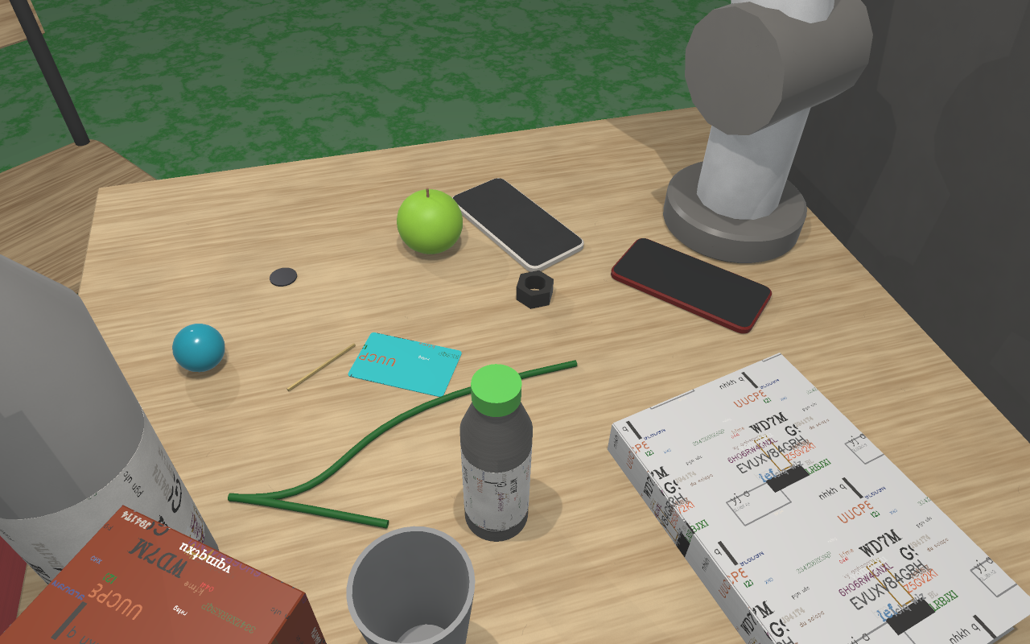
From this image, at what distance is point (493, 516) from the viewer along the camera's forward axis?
0.494 meters

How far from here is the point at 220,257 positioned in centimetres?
73.1

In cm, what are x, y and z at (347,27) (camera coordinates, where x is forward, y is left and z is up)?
(301.8, 69.1, 121.1)

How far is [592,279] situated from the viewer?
2.351 ft

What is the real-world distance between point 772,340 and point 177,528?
501mm

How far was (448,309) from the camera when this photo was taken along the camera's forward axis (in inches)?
26.92

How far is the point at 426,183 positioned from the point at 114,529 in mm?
564

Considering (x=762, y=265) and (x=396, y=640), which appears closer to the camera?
(x=396, y=640)

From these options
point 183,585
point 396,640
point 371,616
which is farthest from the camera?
point 396,640

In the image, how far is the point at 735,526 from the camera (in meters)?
0.493

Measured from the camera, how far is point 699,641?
0.472m

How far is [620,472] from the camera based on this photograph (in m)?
0.562

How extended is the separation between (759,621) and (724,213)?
412 mm

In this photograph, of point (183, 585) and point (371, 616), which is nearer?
point (183, 585)

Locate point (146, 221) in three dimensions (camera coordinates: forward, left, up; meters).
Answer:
(0.769, 0.386, 0.105)

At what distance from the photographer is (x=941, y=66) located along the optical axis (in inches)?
28.63

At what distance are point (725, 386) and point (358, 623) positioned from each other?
33.7cm

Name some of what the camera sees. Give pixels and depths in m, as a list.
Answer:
- coin [283,277]: 0.708 m
- phone [692,285]: 0.701 m
